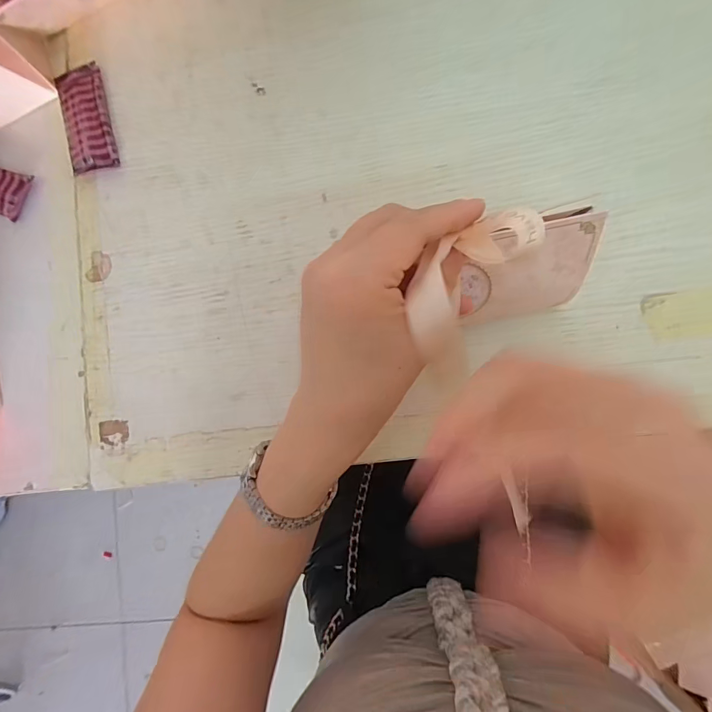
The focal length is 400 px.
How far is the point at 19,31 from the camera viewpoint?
0.318 m

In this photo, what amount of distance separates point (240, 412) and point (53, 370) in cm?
17.2

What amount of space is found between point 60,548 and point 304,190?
126.2cm

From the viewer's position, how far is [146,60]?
34.4 centimetres

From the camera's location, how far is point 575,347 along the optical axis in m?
0.285

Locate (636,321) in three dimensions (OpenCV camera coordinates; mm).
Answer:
(196, -24, 280)

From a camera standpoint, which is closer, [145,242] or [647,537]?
[647,537]

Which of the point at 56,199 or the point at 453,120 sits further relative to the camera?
the point at 56,199

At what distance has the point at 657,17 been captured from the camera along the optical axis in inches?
11.70

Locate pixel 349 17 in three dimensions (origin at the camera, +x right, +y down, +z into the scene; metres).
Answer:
(-0.005, -0.275, 0.324)

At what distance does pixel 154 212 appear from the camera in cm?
33.1

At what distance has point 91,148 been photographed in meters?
0.336

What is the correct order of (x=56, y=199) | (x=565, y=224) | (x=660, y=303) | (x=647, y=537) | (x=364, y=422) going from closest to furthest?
(x=647, y=537) → (x=364, y=422) → (x=565, y=224) → (x=660, y=303) → (x=56, y=199)

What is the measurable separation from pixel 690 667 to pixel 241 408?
81.2 cm

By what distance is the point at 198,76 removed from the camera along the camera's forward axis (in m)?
0.339

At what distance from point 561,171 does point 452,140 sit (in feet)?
0.276

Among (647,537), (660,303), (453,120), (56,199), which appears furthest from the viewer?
(56,199)

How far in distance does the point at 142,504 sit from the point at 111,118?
1003 mm

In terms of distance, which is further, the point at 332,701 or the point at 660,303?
the point at 660,303

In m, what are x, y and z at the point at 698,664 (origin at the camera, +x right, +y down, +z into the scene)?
(0.527, 0.475, 0.615)

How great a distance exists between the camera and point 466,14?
31.2 centimetres

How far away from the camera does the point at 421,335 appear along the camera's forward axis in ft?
0.593

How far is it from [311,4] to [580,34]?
0.214 metres
